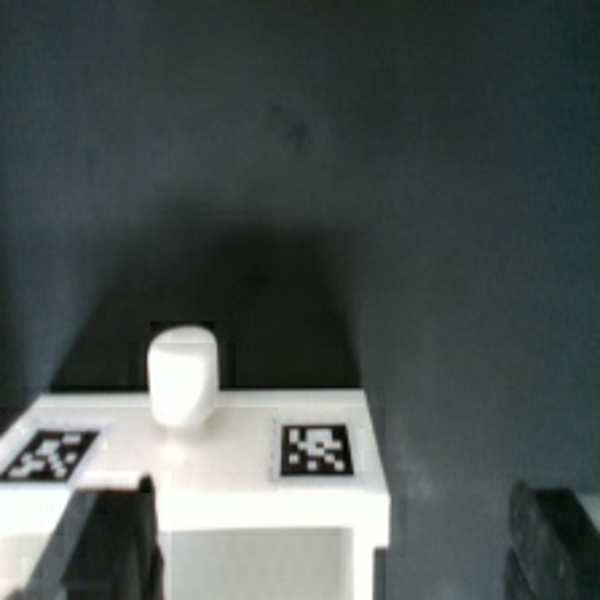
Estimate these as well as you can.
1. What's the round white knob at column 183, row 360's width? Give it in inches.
I'd estimate 0.7 in.
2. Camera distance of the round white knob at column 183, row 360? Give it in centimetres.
I'd say 11.7 cm.
